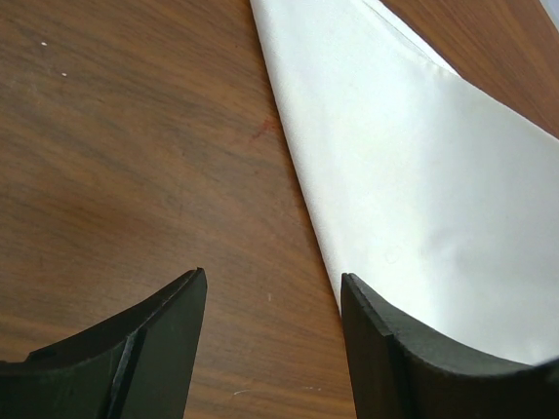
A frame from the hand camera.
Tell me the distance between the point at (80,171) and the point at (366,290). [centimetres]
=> approximately 18.1 centimetres
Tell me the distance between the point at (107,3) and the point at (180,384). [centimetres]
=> approximately 21.0 centimetres
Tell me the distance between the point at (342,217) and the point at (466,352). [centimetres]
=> approximately 23.7 centimetres
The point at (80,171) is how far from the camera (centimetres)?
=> approximately 22.2 centimetres
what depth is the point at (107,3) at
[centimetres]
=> approximately 21.9 centimetres
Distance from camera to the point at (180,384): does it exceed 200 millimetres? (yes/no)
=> no
